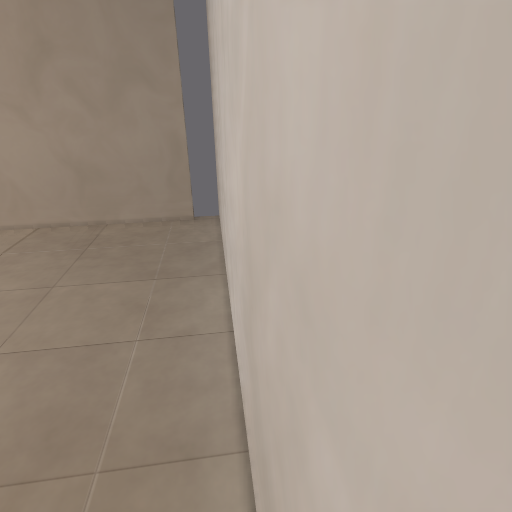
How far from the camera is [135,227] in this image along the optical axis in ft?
9.682

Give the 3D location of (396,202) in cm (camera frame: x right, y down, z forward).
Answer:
(4.5, -1.7, 10.2)

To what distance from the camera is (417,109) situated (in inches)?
3.51

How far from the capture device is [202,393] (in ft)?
3.953

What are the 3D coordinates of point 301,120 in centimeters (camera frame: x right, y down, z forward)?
(2.8, -8.4, 19.9)

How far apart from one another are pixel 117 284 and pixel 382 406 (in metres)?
2.063

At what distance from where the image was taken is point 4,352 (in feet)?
4.680

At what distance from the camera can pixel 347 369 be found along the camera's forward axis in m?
0.153

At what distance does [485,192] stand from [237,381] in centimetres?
129.4

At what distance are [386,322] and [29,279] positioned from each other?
2.443 meters

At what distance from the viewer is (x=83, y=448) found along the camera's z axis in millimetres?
1013

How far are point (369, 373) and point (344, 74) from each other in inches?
4.83

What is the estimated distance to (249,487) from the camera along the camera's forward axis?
2.960 feet

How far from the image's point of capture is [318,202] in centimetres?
17.8

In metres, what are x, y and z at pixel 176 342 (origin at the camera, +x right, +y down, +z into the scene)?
(-0.362, 0.394, 1.473)

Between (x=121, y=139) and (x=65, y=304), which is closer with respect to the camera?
(x=65, y=304)

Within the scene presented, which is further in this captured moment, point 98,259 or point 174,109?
point 174,109

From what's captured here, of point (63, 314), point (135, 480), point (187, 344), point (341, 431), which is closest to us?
point (341, 431)

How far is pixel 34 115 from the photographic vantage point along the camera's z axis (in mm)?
2609

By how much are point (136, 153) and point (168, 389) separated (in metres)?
2.246

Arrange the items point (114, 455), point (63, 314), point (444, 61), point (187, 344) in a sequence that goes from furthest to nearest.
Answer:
point (63, 314)
point (187, 344)
point (114, 455)
point (444, 61)

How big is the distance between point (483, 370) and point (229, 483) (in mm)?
1049
